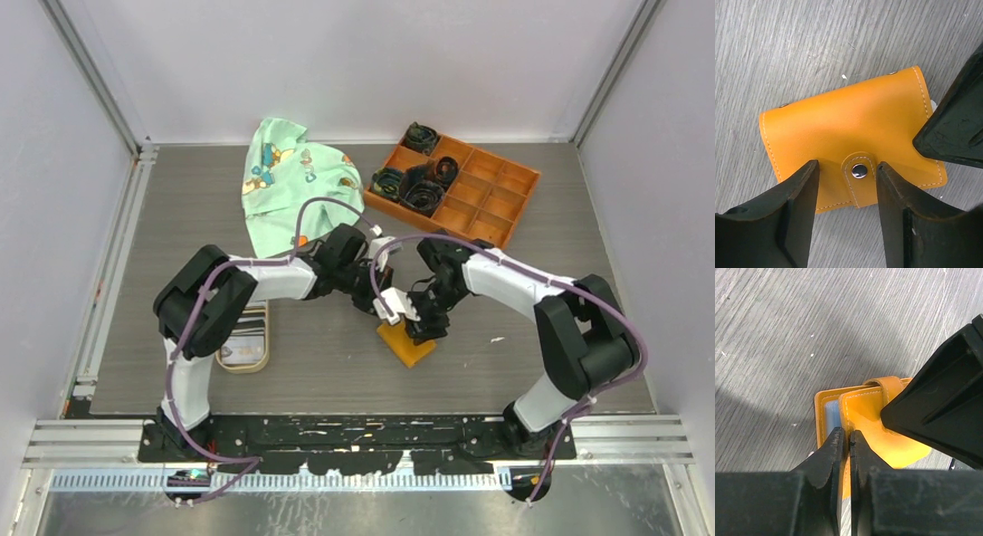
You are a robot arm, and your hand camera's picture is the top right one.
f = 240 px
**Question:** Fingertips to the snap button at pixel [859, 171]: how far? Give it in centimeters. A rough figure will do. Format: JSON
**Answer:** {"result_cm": 1}

